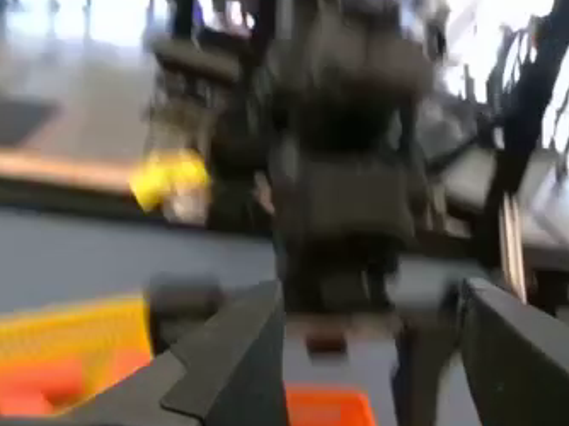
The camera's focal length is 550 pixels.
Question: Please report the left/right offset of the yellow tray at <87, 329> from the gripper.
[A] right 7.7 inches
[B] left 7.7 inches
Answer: [B]

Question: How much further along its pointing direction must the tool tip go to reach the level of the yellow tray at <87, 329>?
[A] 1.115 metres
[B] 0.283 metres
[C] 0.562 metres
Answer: [B]

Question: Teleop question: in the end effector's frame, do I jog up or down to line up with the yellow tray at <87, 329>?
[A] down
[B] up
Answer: [A]

